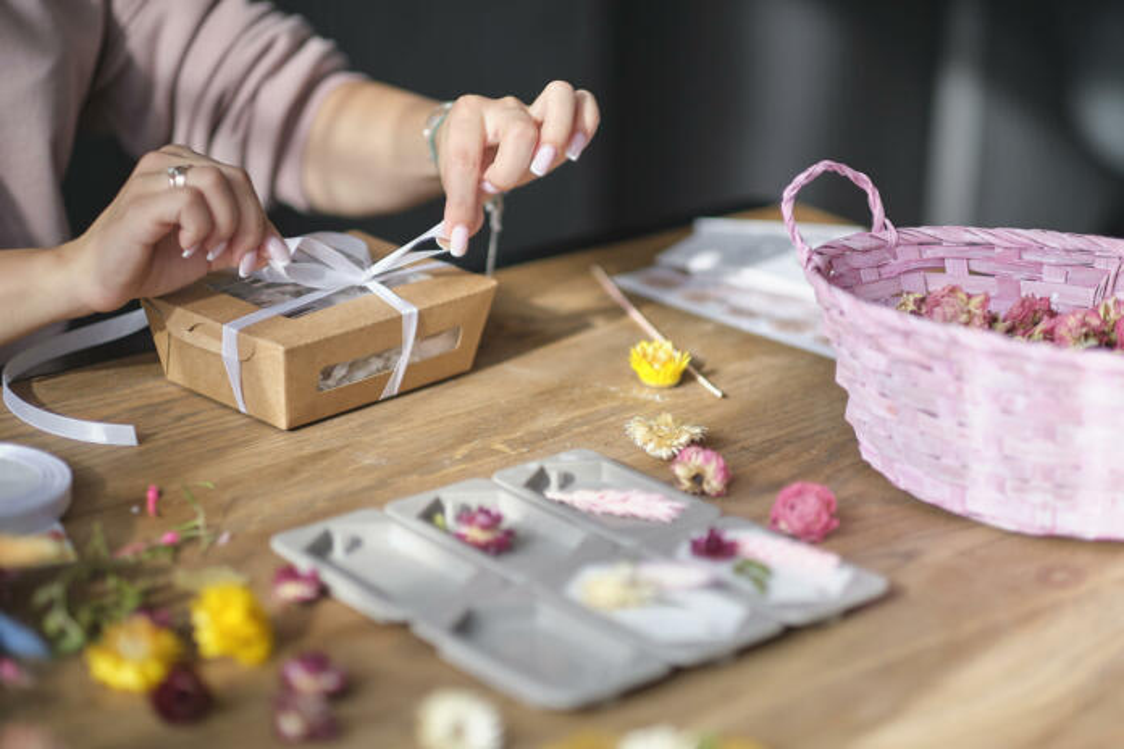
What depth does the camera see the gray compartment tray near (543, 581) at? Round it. 29 inches
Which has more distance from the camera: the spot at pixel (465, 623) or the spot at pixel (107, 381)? the spot at pixel (107, 381)
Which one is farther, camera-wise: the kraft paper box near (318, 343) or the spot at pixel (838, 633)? the kraft paper box near (318, 343)
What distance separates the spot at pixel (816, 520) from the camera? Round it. 31 inches
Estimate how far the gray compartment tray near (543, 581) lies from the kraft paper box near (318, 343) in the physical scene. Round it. 8 inches
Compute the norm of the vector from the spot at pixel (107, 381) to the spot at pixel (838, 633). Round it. 17 inches
